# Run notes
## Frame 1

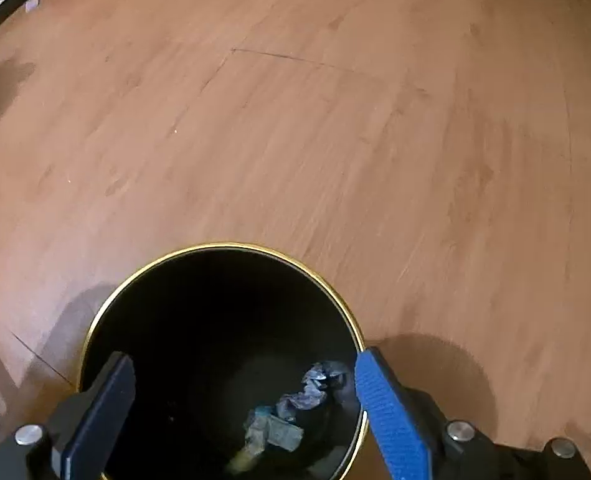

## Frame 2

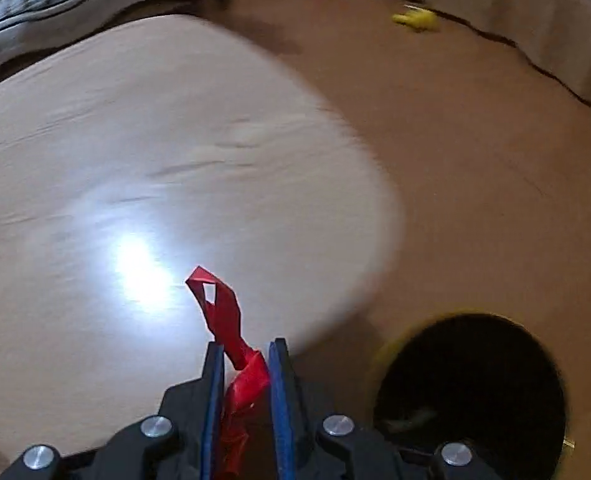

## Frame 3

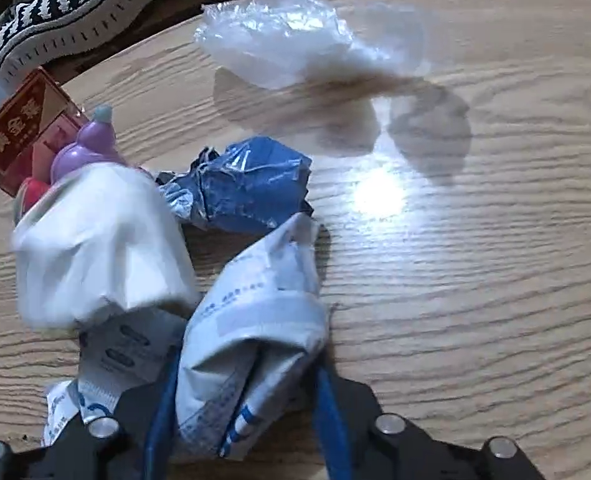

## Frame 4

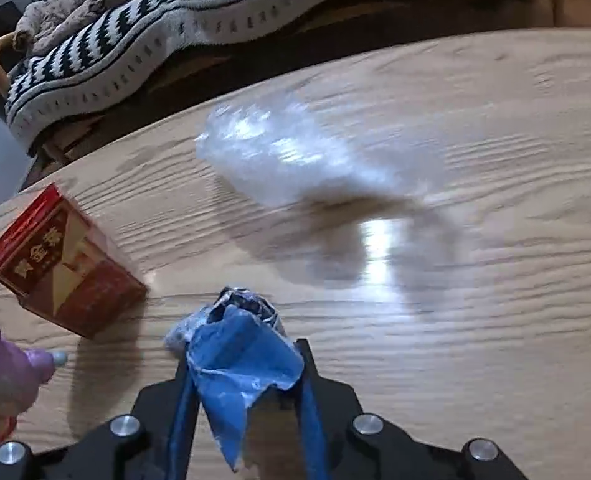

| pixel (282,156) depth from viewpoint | 0.175 m |
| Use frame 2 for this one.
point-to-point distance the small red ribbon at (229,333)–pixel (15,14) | 1.135 m |
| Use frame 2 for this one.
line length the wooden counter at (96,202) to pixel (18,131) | 0.186 m |
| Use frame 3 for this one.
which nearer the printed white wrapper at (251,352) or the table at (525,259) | The printed white wrapper |
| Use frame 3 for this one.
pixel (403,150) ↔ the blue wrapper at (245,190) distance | 0.080 m |
